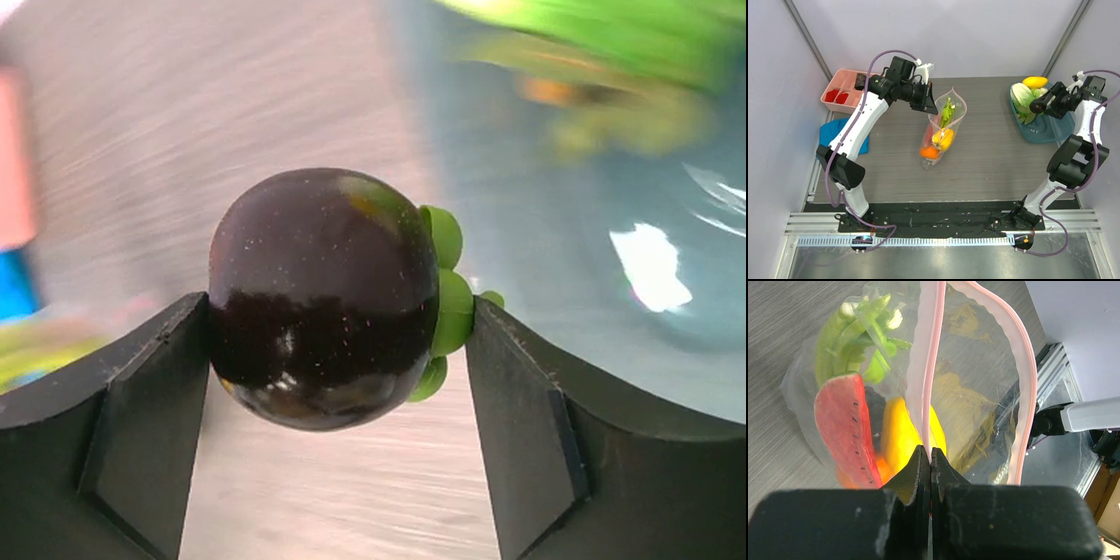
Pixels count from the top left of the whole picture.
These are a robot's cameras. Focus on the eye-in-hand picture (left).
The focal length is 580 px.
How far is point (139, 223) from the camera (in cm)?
59.5
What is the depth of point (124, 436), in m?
0.085
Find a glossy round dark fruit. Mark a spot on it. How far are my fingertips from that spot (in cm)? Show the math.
Where the fingertips would meet: pixel (342, 307), depth ≈ 14.9 cm
Glossy round dark fruit: pixel (314, 304), depth ≈ 11.5 cm
Forward = object depth - fingertip depth = 11.5 - 14.9 = -3.4 cm
Right of the fingertips ≈ -0.5 cm
Down from the fingertips ≈ -0.5 cm
Total distance = sqrt(forward^2 + right^2 + down^2) = sqrt((-3.4)^2 + (-0.5)^2 + (-0.5)^2) = 3.5 cm
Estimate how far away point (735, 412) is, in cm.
28.1
